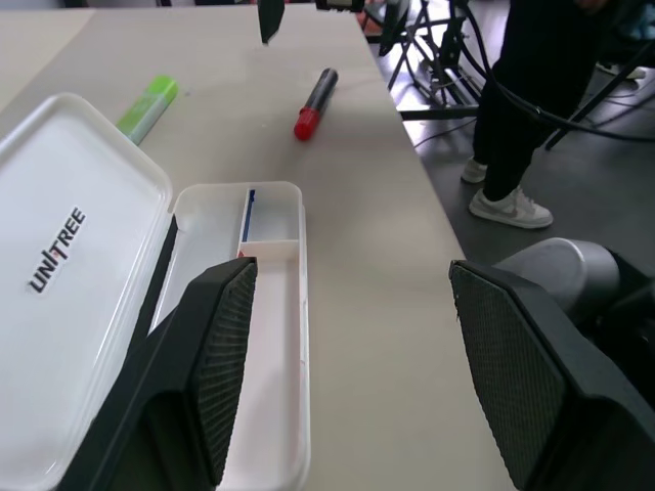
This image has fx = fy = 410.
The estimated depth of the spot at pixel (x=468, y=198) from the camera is 1.152 m.
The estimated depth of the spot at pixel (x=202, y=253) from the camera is 0.253 m.
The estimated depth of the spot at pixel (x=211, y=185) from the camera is 0.286 m.
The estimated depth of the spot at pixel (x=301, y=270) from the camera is 0.223 m.
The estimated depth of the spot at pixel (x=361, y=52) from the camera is 0.495 m.
